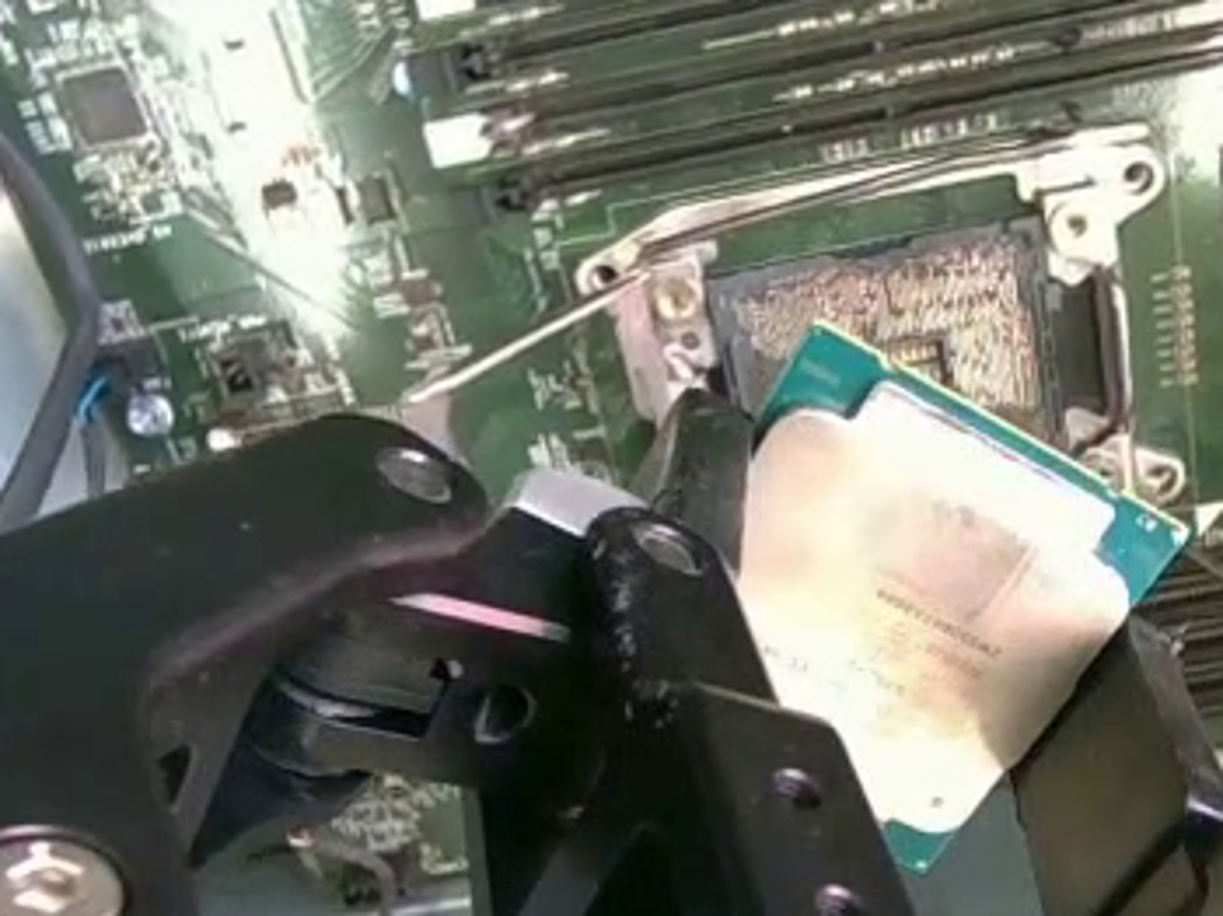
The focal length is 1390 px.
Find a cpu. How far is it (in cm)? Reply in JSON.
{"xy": [910, 599], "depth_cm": 14.3}
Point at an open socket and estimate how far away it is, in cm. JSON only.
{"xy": [892, 309], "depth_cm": 24.6}
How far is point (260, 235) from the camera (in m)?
0.24
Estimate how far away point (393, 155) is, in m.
0.23
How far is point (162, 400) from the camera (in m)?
0.25
